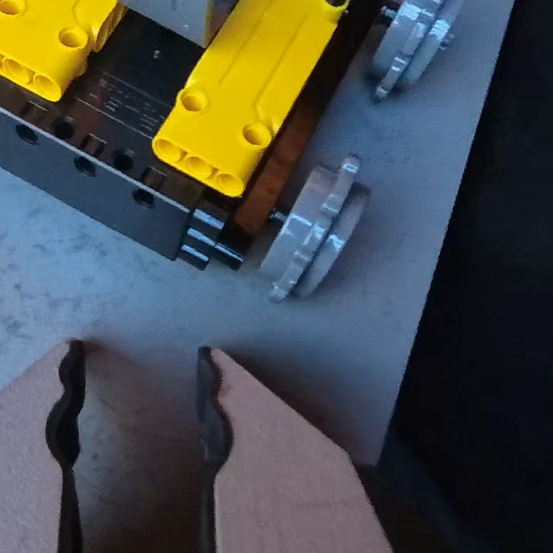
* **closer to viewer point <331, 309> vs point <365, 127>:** point <331, 309>
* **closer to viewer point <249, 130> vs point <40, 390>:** point <40, 390>
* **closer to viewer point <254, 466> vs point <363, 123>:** point <254, 466>
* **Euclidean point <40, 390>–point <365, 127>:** 5.7 in
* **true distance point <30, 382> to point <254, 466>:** 1.9 in
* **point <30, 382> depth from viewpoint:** 4.1 in
